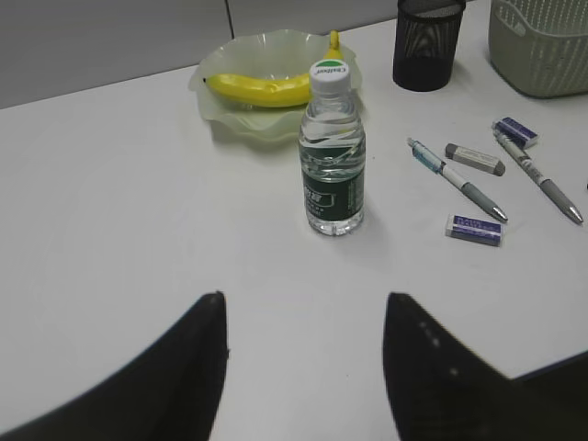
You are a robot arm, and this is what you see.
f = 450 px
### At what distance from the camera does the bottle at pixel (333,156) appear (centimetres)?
35.8 cm

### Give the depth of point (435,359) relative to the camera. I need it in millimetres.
84 mm

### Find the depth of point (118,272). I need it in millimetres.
435 mm

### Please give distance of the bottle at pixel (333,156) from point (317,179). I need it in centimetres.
2.9 cm

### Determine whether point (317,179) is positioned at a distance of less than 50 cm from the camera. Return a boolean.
true

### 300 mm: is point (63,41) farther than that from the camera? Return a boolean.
true

